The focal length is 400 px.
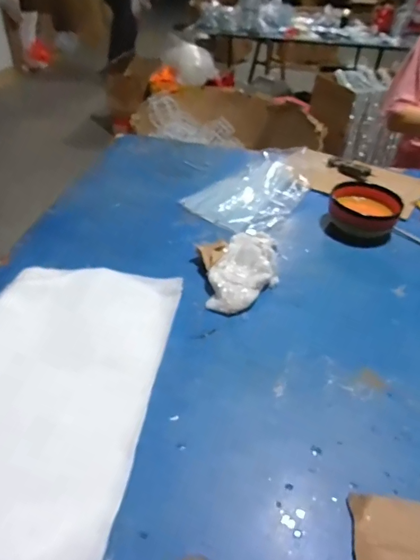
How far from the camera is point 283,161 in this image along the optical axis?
1004mm

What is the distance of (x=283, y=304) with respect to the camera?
2.276 ft

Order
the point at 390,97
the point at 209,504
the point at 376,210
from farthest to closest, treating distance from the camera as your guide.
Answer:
the point at 390,97 → the point at 376,210 → the point at 209,504

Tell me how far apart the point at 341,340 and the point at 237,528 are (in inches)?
12.81

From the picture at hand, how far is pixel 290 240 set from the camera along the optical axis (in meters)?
0.830

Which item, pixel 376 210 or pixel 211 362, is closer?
pixel 211 362

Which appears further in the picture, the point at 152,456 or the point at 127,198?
the point at 127,198

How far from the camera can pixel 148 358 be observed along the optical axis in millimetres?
531

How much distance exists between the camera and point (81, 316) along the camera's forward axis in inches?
22.12

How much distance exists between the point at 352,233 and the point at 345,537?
595 mm

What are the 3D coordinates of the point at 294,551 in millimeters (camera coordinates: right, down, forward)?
(86, 277, 410)

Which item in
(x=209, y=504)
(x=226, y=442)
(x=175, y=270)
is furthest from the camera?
(x=175, y=270)

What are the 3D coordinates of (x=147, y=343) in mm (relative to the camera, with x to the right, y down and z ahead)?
(-85, 87, 550)

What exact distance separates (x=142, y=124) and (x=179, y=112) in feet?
0.559

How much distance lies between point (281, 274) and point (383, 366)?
9.43 inches

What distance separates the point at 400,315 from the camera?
679 mm

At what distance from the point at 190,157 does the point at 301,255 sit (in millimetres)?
452

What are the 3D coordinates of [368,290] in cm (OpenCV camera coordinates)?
(28.7, 1.9, 72.8)

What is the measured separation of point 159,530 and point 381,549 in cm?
22.6

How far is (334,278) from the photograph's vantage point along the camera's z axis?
754 millimetres

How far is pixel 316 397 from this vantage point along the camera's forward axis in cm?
54.5

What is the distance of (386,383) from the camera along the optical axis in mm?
575

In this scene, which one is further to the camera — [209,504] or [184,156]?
[184,156]
